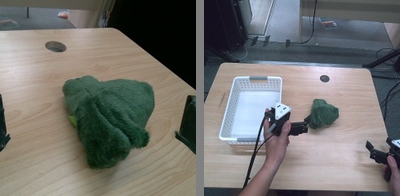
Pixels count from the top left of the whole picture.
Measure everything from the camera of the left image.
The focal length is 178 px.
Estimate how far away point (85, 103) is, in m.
0.218
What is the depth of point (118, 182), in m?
0.212
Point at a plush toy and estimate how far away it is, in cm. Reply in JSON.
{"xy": [110, 117], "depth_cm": 19.0}
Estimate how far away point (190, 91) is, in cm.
39.6
